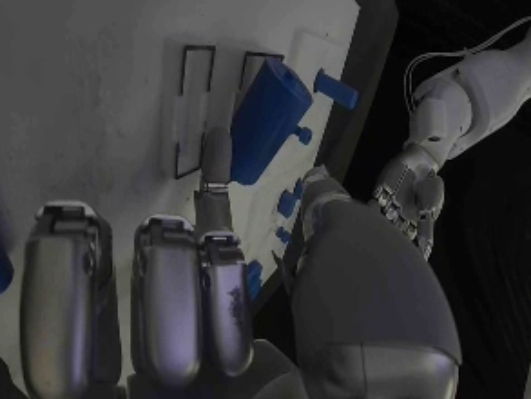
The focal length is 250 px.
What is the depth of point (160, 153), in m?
0.120
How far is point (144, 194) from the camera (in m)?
0.122
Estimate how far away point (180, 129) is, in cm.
12.0
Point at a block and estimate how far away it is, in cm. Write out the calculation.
Location: (267, 118)
Endpoints: (237, 109), (287, 138)
Size in pixels = √((287 − 237)² + (138 − 109)²) = 58 px
True size ≈ 3.3 cm
Depth = focal length × true size ÷ size in pixels = 250 × 3.3 ÷ 58 = 14.2 cm
